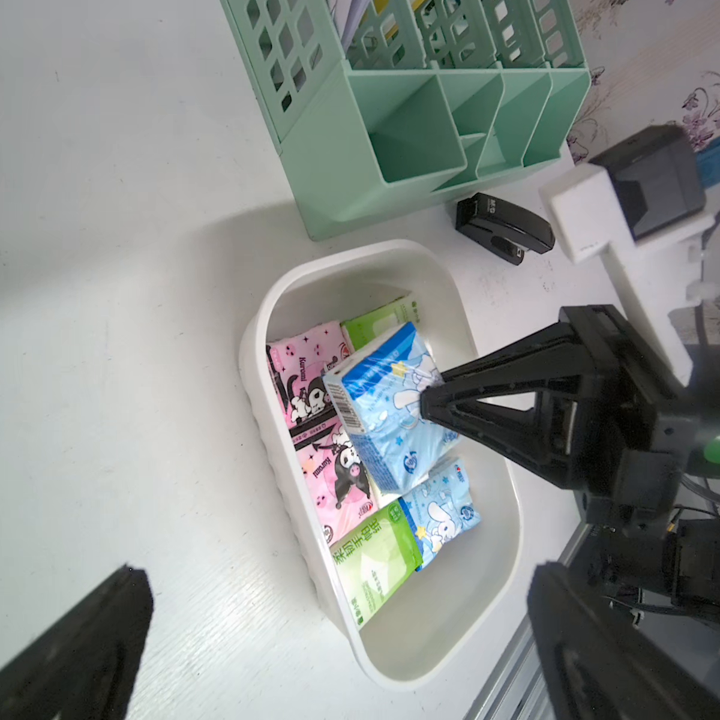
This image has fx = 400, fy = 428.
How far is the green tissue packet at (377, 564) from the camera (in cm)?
27.4
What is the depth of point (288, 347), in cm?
25.7
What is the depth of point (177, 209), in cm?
26.0
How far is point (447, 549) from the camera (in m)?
0.32
